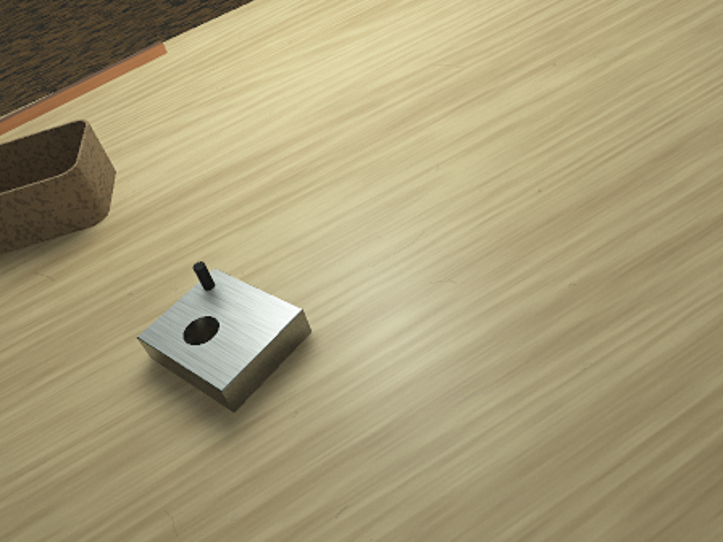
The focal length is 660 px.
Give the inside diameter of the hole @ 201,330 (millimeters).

22

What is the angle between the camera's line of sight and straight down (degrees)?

48

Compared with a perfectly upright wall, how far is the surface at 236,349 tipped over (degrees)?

90

